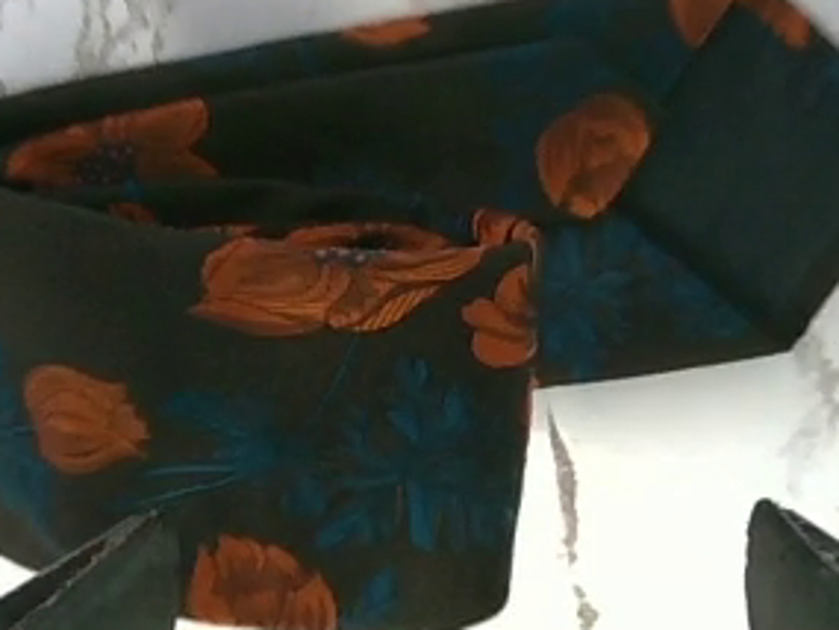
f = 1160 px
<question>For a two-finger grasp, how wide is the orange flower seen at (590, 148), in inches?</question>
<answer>Roughly 1.0 inches</answer>
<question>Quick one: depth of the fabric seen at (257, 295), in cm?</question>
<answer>Roughly 15.5 centimetres</answer>
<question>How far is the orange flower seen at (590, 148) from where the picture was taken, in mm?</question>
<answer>Roughly 215 millimetres</answer>
